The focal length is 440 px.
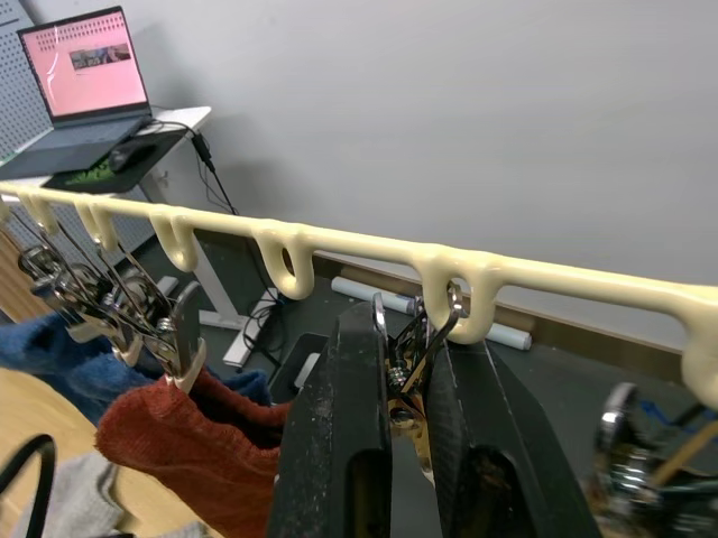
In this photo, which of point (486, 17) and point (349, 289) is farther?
point (349, 289)

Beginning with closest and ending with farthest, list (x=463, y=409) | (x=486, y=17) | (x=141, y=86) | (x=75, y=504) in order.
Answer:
(x=463, y=409) < (x=75, y=504) < (x=486, y=17) < (x=141, y=86)

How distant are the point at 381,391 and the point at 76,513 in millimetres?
368

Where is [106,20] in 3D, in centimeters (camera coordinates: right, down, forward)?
(-59.3, -57.0, 100.0)

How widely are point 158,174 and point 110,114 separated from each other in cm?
26.6

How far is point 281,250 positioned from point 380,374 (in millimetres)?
39

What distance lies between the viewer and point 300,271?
0.310 ft

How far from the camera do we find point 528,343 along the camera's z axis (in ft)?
3.643

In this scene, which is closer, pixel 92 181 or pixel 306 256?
pixel 306 256

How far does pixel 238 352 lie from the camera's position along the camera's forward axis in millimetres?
1154

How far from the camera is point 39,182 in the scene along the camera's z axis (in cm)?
92.0

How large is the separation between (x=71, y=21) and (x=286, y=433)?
131.7cm

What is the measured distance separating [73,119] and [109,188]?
42.6cm

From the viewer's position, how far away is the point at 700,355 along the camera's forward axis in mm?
65

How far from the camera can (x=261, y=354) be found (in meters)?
1.180

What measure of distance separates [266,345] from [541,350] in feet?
2.399

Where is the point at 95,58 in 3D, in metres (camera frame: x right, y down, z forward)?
(-0.640, -0.501, 1.040)

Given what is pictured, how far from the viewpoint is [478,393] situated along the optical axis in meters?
0.068

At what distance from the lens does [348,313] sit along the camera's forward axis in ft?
0.285

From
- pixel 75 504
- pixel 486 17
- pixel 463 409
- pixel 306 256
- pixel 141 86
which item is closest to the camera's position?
pixel 463 409

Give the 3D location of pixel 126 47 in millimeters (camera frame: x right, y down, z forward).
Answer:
(-552, -514, 1014)

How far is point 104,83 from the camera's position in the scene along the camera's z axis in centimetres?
105.8

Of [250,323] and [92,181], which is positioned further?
[250,323]
